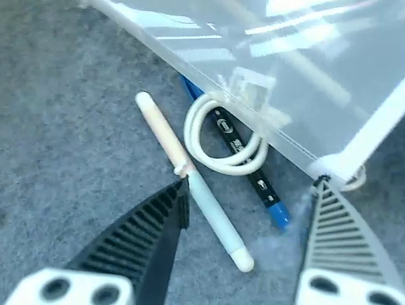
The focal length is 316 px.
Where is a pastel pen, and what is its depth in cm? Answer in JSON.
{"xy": [216, 216], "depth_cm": 20.0}
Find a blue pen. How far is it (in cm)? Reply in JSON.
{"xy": [255, 181], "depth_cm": 19.8}
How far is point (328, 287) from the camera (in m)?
0.07
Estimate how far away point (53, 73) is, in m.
0.27
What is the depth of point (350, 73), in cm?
18.9
